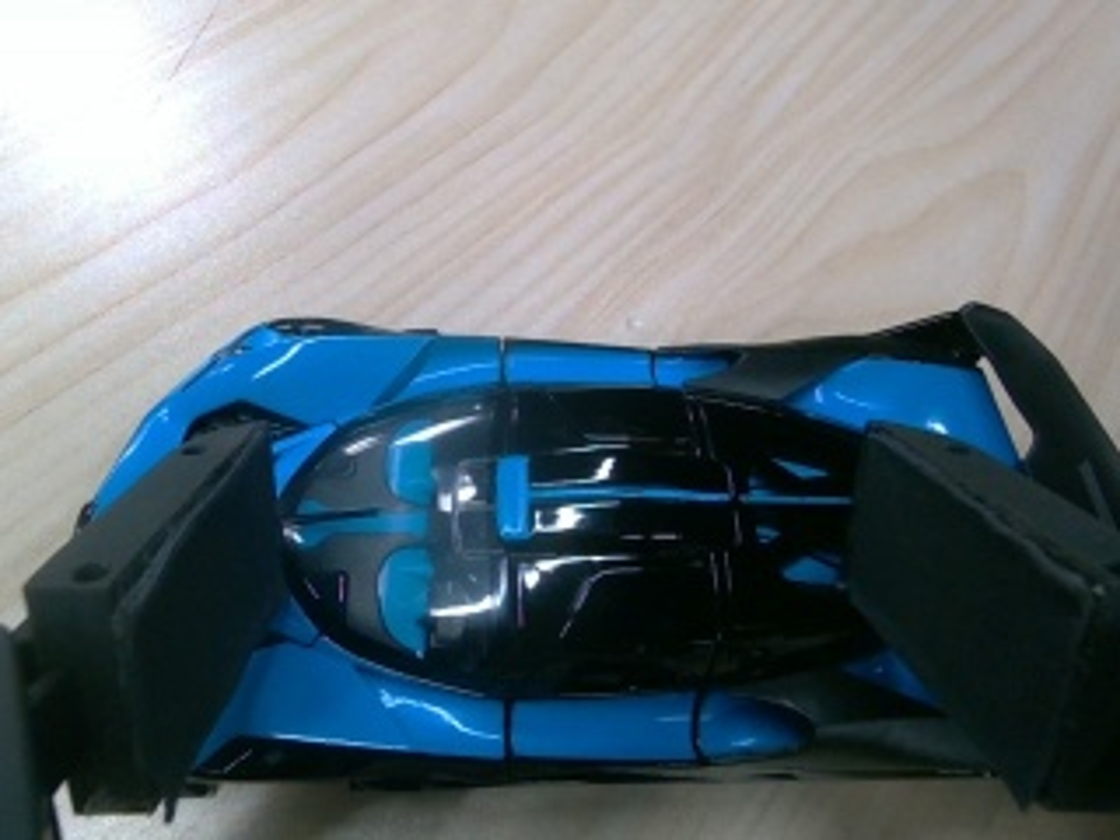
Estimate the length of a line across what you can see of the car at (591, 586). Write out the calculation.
True size: about 6.2 cm
Endpoints: (587, 345), (595, 776)
Size in pixels = sqrt((595 - 587)^2 + (776 - 345)^2) = 431 px
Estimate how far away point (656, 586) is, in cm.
9.5
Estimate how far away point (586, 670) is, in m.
0.095
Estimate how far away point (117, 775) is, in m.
0.062
